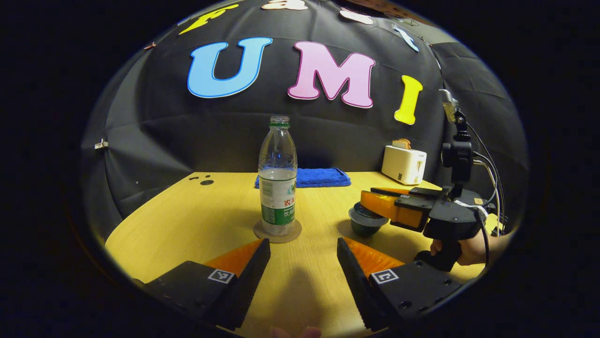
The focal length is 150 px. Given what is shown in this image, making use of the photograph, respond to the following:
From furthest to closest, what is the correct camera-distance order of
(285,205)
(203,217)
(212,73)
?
(212,73)
(203,217)
(285,205)

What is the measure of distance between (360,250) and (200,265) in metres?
0.135

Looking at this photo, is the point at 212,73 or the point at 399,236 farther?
the point at 212,73

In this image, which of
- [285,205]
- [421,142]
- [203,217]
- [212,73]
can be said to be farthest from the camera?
[421,142]

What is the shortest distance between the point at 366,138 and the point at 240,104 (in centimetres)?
52.3

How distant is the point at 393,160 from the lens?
582 millimetres

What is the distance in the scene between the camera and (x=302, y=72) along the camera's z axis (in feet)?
1.386

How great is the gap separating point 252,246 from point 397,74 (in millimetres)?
865

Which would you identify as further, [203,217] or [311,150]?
[311,150]

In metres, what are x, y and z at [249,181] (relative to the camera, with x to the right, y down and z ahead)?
(-0.179, 0.042, 0.516)

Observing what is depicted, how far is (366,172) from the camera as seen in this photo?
2.228 ft

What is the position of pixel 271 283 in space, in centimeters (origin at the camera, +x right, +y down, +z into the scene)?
(-3.9, 17.8, 15.2)

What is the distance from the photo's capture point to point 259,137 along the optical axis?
1.696ft

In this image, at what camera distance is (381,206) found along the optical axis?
196 millimetres

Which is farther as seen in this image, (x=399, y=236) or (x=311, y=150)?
(x=311, y=150)

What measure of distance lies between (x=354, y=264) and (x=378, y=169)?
69.1cm

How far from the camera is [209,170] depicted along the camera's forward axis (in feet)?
1.785

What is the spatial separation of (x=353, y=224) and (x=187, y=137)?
0.632 metres

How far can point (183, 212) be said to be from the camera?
0.284 m

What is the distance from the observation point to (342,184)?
1.704 ft

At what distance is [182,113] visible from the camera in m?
0.401

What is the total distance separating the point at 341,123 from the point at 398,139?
33.2cm

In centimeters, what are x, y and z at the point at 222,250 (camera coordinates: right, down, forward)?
(-13.5, 15.8, 20.5)
